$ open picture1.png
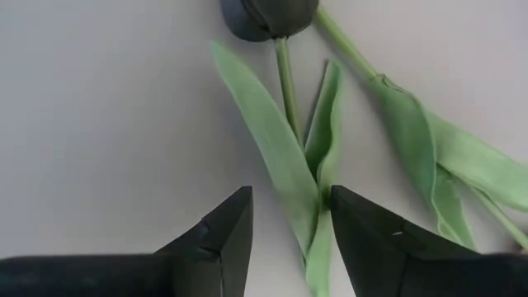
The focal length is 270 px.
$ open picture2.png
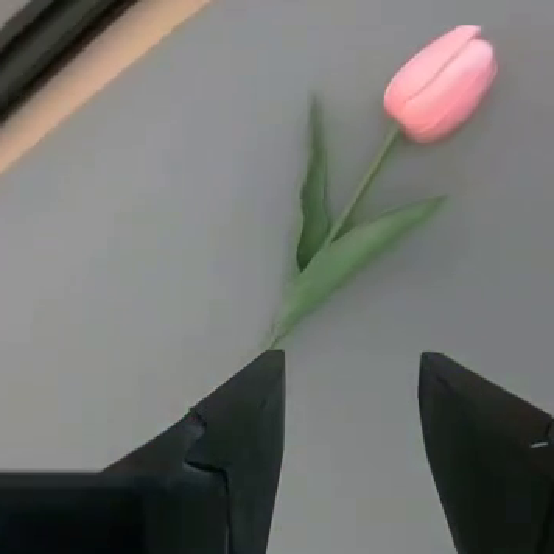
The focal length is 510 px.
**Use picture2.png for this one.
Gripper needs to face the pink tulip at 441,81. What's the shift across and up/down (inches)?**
That's 1.6 in to the right and 2.4 in up.

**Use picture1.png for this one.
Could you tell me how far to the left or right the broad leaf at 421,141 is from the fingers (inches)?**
Should be 2.1 in to the right.

